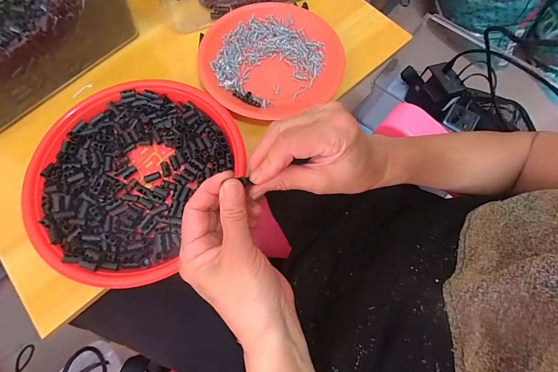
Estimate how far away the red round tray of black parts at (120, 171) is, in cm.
34.8
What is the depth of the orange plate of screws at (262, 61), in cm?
43.0
